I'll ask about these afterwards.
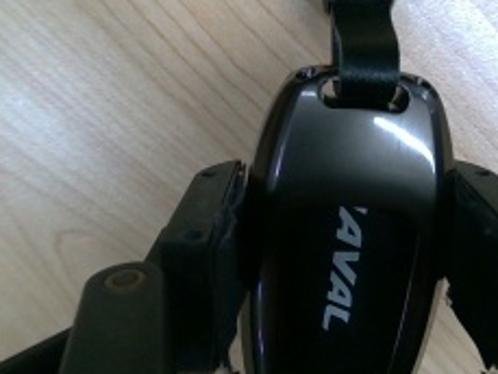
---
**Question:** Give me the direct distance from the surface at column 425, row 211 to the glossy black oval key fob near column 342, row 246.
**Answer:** 0.016 m

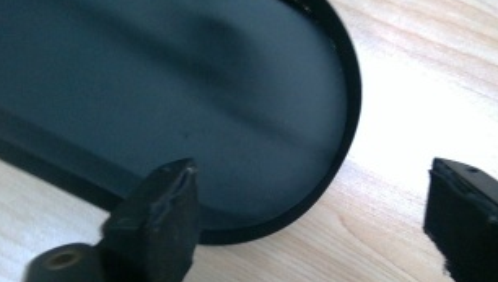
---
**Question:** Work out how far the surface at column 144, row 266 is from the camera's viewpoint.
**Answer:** 0.068 m

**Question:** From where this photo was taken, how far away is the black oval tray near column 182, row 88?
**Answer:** 0.215 m

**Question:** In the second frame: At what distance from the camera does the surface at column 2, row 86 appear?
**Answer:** 0.224 m

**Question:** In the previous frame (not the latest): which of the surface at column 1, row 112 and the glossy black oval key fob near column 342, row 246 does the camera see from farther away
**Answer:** the surface at column 1, row 112

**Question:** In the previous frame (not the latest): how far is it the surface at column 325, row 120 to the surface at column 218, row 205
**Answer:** 0.024 m

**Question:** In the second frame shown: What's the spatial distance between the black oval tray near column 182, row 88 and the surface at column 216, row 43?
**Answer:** 0.034 m

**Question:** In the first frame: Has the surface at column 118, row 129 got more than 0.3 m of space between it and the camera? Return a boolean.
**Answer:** false

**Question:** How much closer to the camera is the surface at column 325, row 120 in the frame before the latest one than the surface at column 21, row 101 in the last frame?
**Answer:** 0.142 m

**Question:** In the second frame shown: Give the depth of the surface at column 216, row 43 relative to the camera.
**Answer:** 0.214 m

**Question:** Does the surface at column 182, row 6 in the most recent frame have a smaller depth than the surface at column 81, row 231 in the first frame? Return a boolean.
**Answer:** false

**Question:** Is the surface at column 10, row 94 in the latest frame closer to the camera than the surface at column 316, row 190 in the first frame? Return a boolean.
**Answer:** false

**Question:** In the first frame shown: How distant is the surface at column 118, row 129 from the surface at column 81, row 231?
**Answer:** 0.035 m

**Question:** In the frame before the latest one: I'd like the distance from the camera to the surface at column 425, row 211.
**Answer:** 0.080 m

